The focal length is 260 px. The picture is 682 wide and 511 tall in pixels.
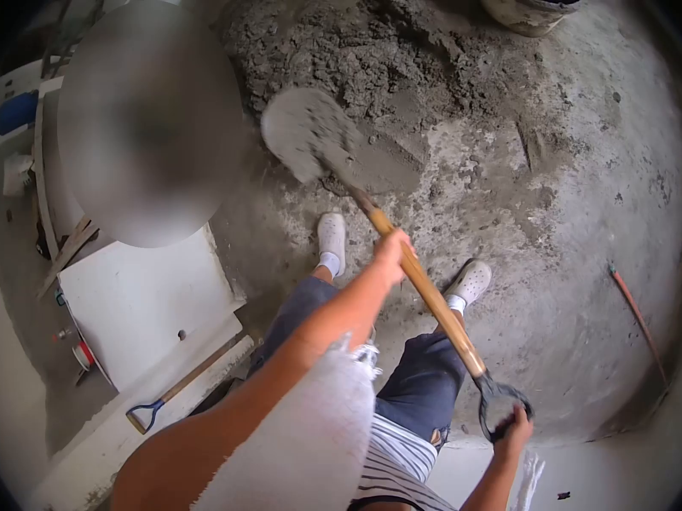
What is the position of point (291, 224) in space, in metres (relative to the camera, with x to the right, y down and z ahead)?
(-0.215, -0.137, 1.128)

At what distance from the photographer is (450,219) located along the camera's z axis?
2.739 ft

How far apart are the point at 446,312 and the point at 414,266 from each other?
11.1cm

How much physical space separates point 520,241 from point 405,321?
0.580 metres

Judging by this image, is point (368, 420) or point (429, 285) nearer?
point (368, 420)

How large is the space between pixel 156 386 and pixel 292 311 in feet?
3.295

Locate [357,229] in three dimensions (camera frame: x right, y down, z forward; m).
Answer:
(0.063, -0.100, 1.006)

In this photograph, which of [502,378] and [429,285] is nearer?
[429,285]

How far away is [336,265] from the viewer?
0.987m

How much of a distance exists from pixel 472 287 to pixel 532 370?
1.997 feet

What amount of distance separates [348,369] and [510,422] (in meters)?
0.477

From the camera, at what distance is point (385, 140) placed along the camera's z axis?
818 mm

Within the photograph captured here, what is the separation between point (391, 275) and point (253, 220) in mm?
948

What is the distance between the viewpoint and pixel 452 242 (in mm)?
860

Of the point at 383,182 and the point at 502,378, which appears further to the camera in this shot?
the point at 502,378

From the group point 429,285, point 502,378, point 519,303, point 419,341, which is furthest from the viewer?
point 502,378

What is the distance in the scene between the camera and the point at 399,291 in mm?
1044

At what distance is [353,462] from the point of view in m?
0.112

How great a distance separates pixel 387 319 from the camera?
3.639 feet

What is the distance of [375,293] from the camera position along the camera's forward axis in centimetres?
42.2

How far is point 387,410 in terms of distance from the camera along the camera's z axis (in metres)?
0.437

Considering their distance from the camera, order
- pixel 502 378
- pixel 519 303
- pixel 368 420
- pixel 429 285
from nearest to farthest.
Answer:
pixel 368 420 → pixel 429 285 → pixel 519 303 → pixel 502 378

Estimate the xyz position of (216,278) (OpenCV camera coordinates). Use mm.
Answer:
(-738, 128, 1432)
